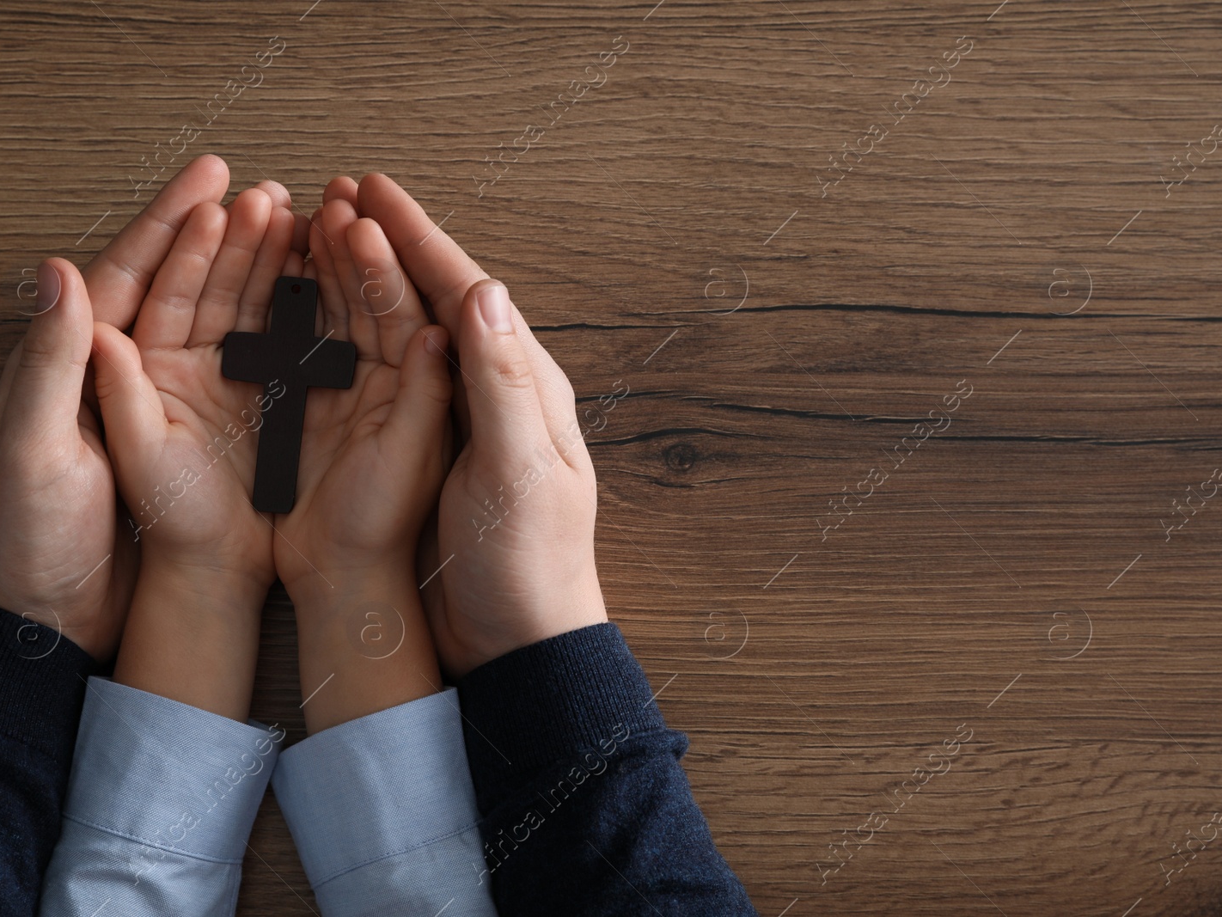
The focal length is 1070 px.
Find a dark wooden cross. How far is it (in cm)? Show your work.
Position in the image: (295, 375)
Edge pixels: (272, 510), (297, 277)
Size in the image = sqrt((297 - 272)^2 + (510 - 277)^2) = 234 px
Physical size: about 9.4 cm
Depth = focal length * physical size / size in the image = 1070 * 9.4 / 234 = 43.0 cm
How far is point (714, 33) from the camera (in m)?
0.445
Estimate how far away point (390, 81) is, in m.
0.440
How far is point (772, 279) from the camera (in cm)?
43.9
